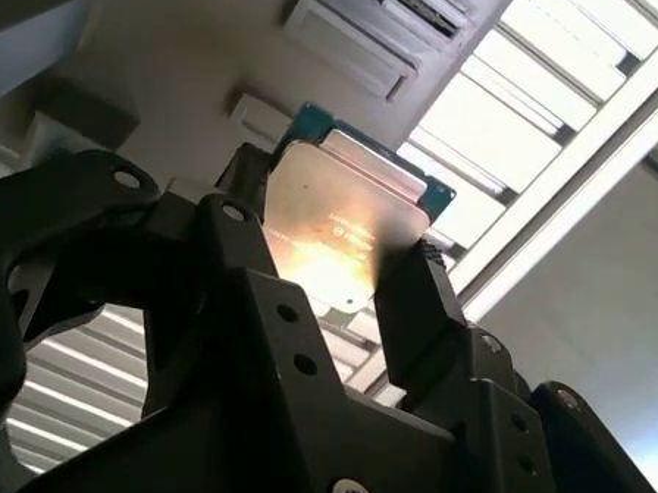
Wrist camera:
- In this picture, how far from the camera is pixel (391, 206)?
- Approx. 13.8 cm.
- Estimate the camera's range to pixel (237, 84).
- Approx. 25.4 cm.
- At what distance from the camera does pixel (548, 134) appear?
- Approx. 28.0 cm.
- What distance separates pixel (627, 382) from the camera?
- Approx. 153.0 cm.
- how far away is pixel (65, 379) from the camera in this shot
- Approx. 35.6 cm.
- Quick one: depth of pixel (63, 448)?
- Approx. 39.1 cm.
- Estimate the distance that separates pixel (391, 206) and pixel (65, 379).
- Approx. 29.6 cm.
